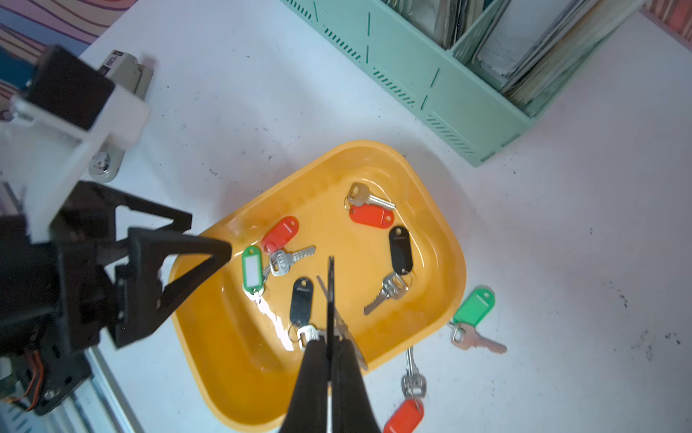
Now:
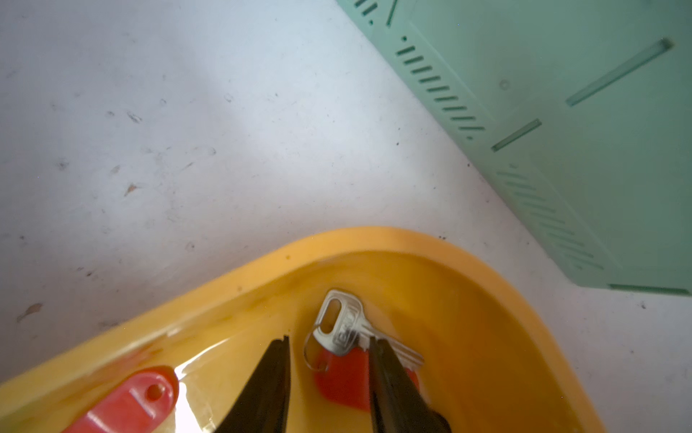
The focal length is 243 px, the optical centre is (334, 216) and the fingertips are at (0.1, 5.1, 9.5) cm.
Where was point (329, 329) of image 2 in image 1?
[355, 199]
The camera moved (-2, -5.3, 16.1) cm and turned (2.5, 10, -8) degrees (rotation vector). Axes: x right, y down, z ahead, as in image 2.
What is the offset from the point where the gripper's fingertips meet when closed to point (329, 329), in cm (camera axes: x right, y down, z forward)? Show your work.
Same point in image 1: (355, 199)
Lens distortion: small, but non-square pixels can throw off triangulation
Depth by eye ≈ 11.1 cm
Right of the camera ≈ -0.2 cm
Down from the camera ≈ 4.8 cm
Offset = (right, down, depth) - fingertips = (-0.2, 4.8, 11.1) - (0.1, 5.1, 9.5) = (-0.3, -0.3, 1.6) cm
Between the fingers? no
